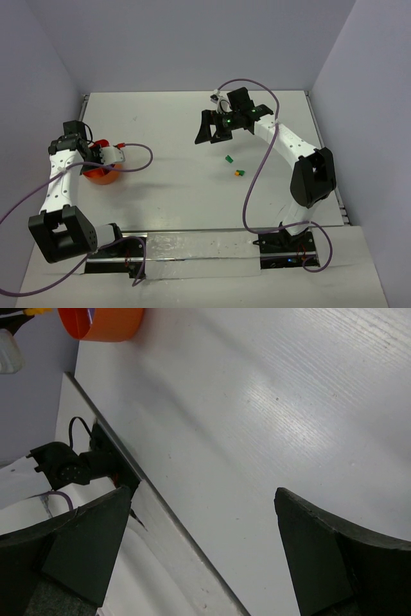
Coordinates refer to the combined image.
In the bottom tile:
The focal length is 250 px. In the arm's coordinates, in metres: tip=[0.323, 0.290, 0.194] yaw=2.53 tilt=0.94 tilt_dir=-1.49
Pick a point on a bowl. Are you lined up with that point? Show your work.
Bowl: pixel (103, 320)
Going straight down, the gripper lands at: (313, 451)
Gap right in the picture ≈ -0.289 m
Gap up in the picture ≈ 0.175 m
Picture right, in the arm's axes = (cos(yaw), sin(yaw)) = (cos(2.53), sin(2.53)) = (-0.819, 0.574)
Picture up, in the arm's axes = (-sin(yaw), cos(yaw)) = (-0.574, -0.819)
Move = gap right × picture right + gap up × picture up = -0.289 × (-0.819, 0.574) + 0.175 × (-0.574, -0.819) = (0.136, -0.309) m
Goal = tip + move = (0.323, 0.290) + (0.136, -0.309) = (0.459, -0.019) m
Length of the move = √(0.136² + (-0.309)²) = 0.338 m
Lined up (within 0.02 m)? 0.338 ≥ 0.02, so no
